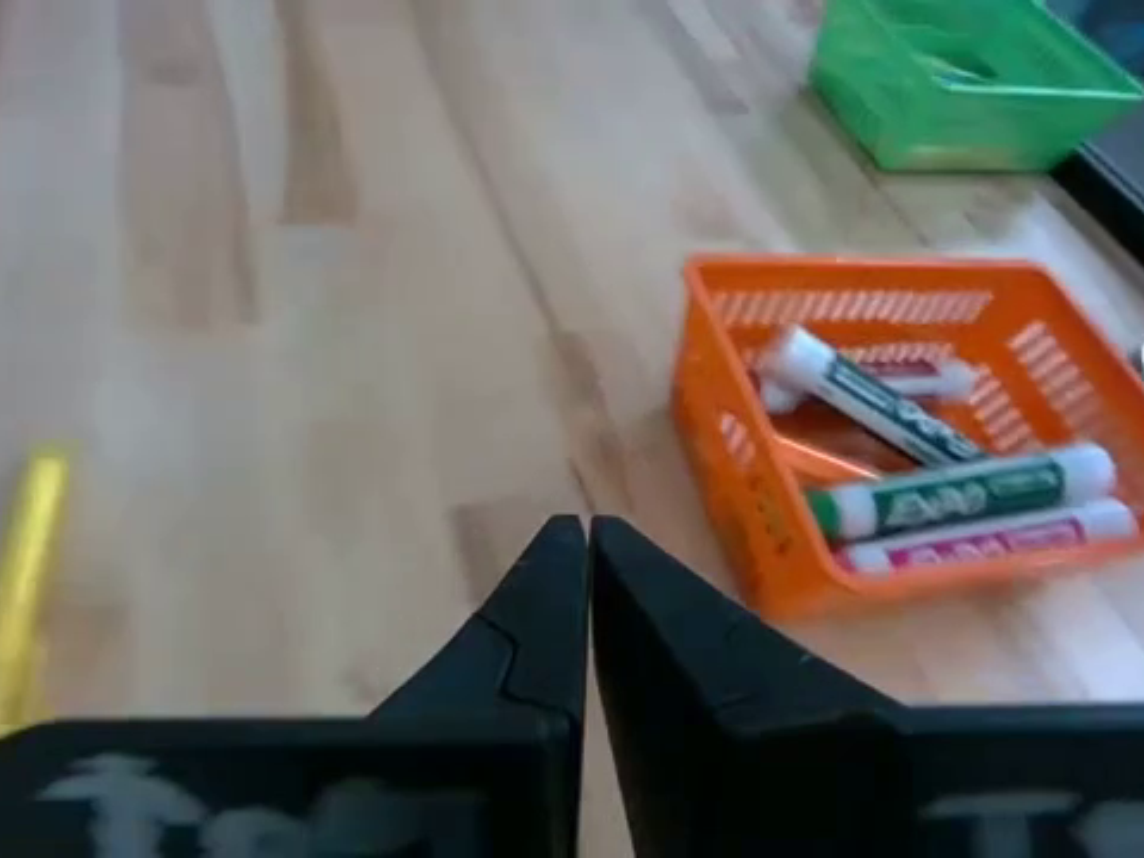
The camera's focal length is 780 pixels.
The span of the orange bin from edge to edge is 5.9 inches.
